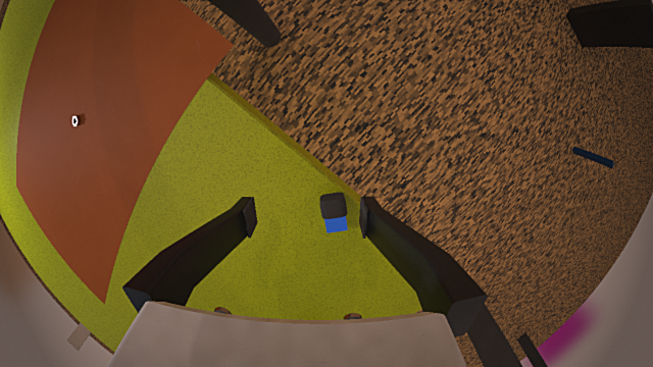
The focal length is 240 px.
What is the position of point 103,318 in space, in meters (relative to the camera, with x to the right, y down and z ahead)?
(-0.521, 0.316, 0.326)

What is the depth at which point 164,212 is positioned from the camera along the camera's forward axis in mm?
226

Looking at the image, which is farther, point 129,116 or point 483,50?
point 483,50

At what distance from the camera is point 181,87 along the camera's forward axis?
18.3cm

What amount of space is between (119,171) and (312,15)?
0.938 meters

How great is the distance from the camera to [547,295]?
58.37 inches

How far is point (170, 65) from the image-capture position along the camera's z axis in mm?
175

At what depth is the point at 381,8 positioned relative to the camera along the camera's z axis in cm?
81.4

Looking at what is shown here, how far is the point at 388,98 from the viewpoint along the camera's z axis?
37.41 inches

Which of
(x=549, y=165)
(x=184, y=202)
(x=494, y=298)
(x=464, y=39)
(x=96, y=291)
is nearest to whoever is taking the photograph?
(x=184, y=202)

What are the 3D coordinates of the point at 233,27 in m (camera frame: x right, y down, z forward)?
(-0.402, -0.674, 0.834)

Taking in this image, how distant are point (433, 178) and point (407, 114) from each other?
1.089 ft

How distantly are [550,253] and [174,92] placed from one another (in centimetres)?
232.5

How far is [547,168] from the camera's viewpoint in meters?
1.051

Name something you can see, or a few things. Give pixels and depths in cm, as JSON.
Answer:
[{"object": "nut", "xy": [77, 120], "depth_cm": 17.8}, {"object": "plug", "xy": [334, 211], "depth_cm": 20.5}]

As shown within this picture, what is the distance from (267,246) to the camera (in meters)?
0.238

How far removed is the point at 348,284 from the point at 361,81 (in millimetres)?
867

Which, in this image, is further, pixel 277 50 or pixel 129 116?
pixel 277 50
